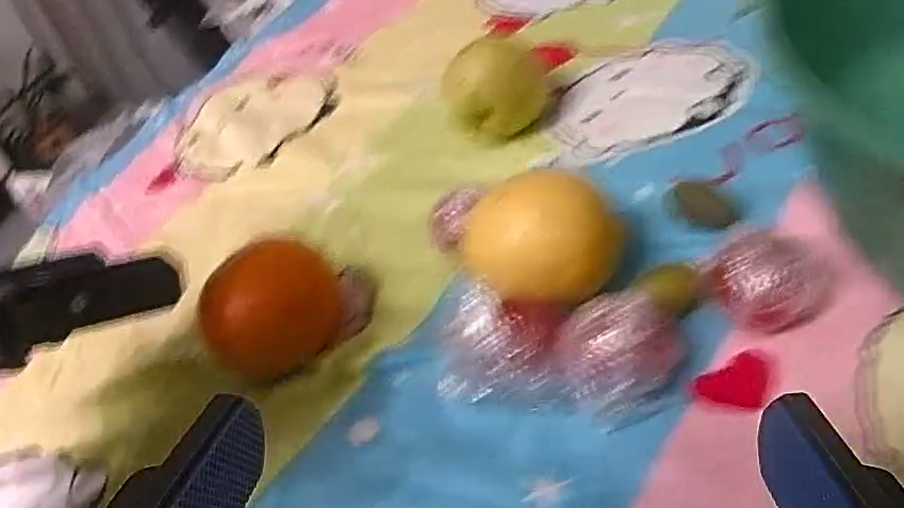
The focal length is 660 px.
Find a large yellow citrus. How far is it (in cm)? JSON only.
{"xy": [545, 235], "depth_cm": 22.2}
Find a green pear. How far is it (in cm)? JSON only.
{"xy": [497, 92], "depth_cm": 32.7}
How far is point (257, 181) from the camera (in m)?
0.403
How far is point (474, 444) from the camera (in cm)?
20.7
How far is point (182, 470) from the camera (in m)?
0.083
